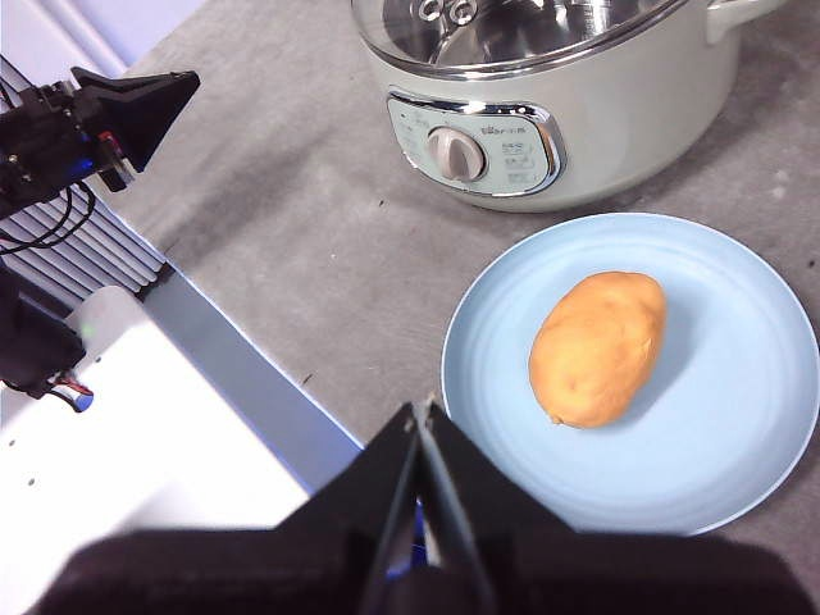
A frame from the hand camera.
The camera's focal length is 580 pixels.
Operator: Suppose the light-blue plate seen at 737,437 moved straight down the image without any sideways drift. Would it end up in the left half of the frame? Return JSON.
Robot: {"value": "no"}
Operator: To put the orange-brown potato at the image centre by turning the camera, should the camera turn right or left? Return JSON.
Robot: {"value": "right"}
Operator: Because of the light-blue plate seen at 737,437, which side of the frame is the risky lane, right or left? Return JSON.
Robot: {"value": "right"}
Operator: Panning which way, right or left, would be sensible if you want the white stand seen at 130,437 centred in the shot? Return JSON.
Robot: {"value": "left"}
